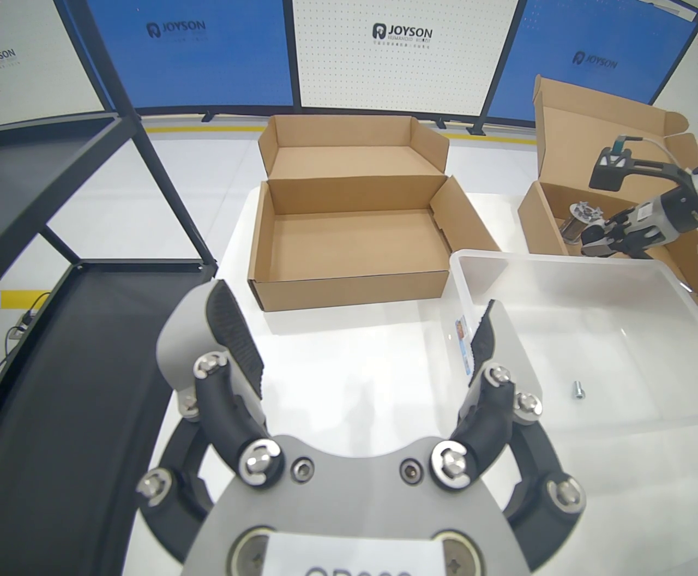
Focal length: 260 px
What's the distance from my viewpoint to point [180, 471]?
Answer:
7.1 cm.
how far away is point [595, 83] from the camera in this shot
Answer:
165.9 cm.
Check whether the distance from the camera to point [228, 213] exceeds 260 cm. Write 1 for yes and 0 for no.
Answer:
0
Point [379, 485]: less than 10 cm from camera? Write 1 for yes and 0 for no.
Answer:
1
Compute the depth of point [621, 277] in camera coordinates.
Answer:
32.8 cm.
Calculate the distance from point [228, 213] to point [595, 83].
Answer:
267.1 cm.
